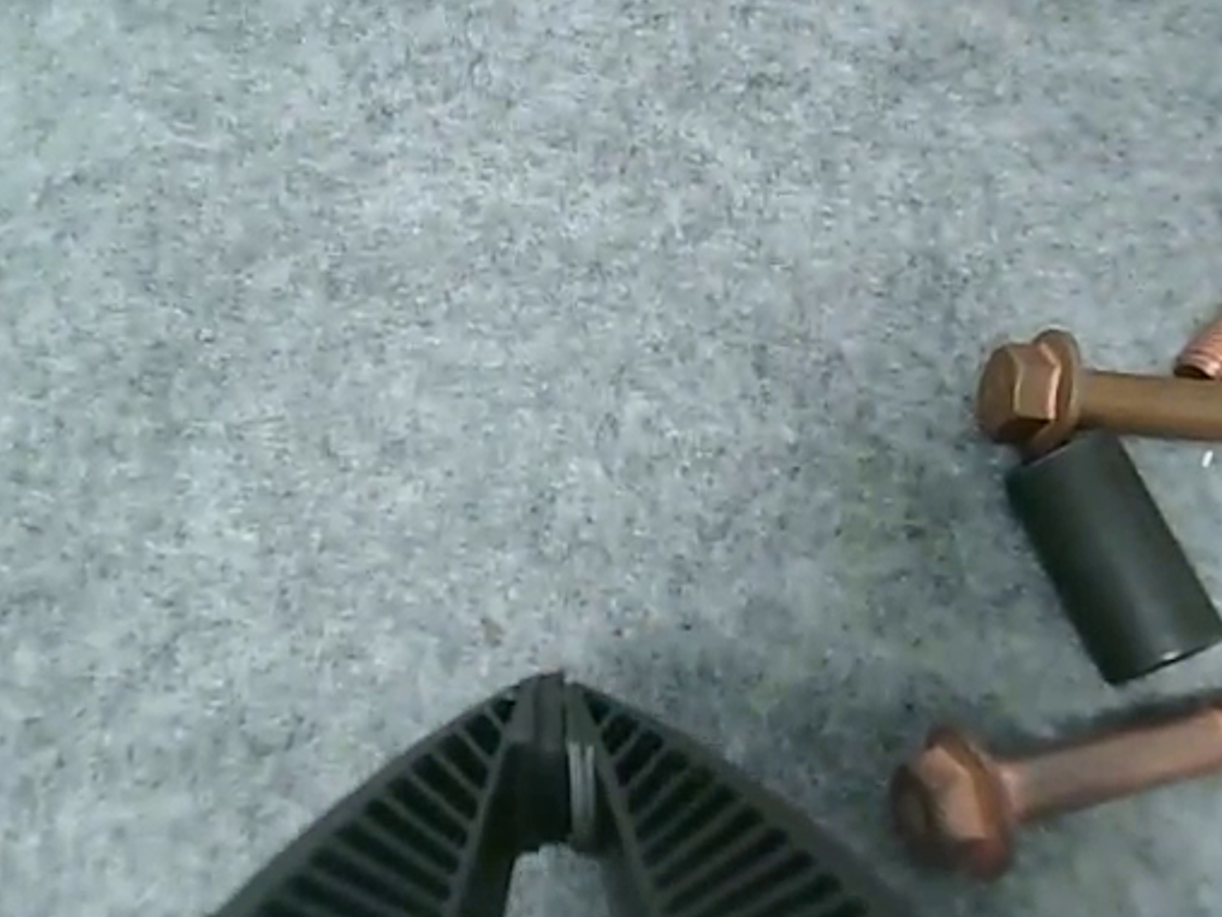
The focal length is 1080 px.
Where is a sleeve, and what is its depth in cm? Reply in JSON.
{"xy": [1110, 557], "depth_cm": 15.7}
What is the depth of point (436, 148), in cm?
20.0
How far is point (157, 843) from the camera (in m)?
0.153
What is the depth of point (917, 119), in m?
0.206
